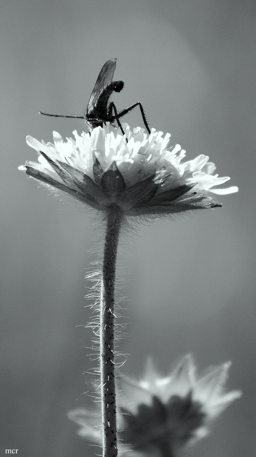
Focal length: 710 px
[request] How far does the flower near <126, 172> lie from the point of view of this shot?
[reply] 9.4 centimetres
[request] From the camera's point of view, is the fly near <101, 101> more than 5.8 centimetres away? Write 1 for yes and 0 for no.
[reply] 1
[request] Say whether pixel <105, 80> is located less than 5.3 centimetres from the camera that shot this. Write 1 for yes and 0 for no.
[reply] 0
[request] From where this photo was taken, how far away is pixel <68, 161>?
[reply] 9.6 centimetres
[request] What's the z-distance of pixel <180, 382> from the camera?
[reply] 10.3 centimetres
